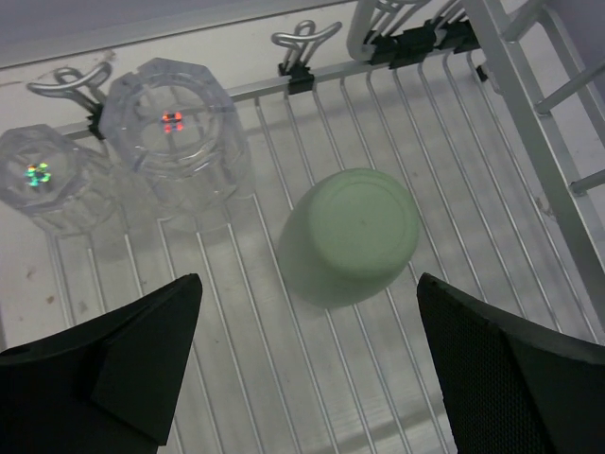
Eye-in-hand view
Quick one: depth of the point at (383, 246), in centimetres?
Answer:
16.8cm
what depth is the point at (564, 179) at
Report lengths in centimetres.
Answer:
12.1cm
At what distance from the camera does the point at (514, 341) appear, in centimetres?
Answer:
7.9cm
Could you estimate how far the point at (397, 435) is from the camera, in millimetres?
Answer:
296mm
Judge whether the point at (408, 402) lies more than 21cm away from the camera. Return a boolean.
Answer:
true
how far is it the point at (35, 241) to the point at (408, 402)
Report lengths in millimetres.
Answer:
328mm
